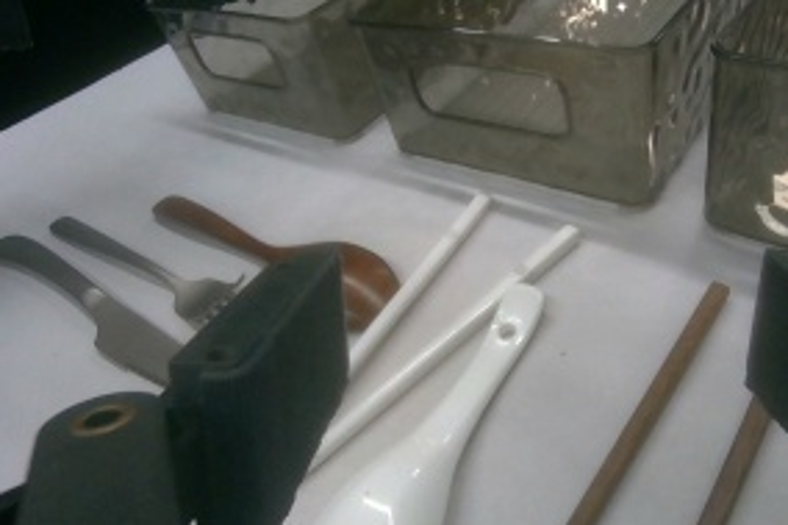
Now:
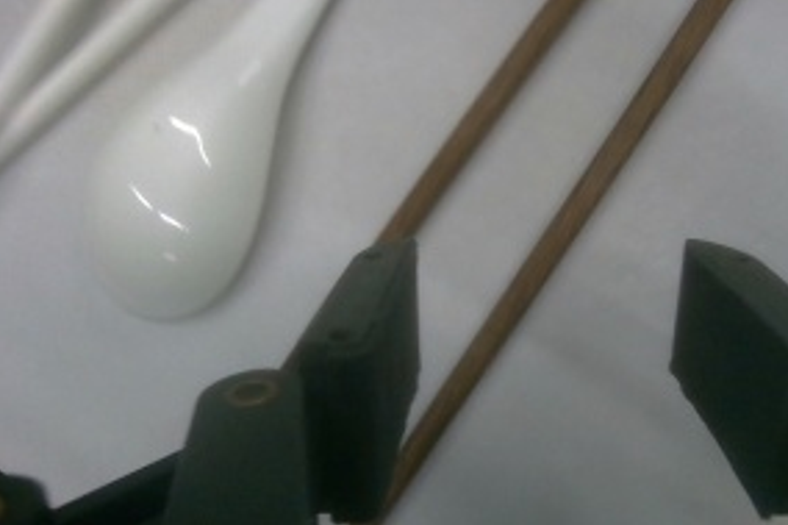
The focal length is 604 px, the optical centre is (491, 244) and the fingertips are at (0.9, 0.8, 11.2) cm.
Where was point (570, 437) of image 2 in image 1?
out of view
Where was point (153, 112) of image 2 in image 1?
[356, 491]
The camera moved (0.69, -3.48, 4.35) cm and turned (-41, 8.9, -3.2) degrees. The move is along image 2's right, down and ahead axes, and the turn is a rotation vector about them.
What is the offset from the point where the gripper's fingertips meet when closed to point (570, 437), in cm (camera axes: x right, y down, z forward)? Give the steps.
In image 1: out of view, so can't triangulate
Depth ≈ 13.5 cm
Right of the camera = (x - centre x) × depth / focal length = (570 - 491) × 13.5 / 604 = 1.8 cm
Down from the camera = (y - centre y) × depth / focal length = (437 - 244) × 13.5 / 604 = 4.3 cm
Offset = (right, down, depth) - fingertips = (1.8, 4.3, 13.5) - (0.9, 0.8, 11.2) = (0.9, 3.5, 2.3) cm
Is that point where the fingertips would close? no
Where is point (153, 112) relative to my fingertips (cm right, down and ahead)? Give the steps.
In image 1: (356, 491)
Lens distortion: small
With the camera's turn undone = (356, 491) rotated by (41, -8.9, 3.2) degrees = (252, 28)
Shift in x = 252 - 153 = 99 px
Pixels from centre = 252 - 491 = -239 px
Depth = (focal length × move right - pixels from centre × move ahead) / shift = (604 × 0.69 - (-239) × 4.35) / 99 = (416.76 - (-1039.65)) / 99 = 1456.41 / 99 = 14.7 cm
Right of the camera = (x - centre x) × depth / focal length = (153 - 491) × 14.7 / 604 = -8.2 cm
Down from the camera = (y - centre y) × depth / focal length = (112 - 244) × 14.7 / 604 = -3.2 cm
Offset = (right, down, depth) - fingertips = (-8.2, -3.2, 14.7) - (0.9, 0.8, 11.2) = (-9.1, -4.0, 3.5) cm
Is that point where the fingertips would close? no
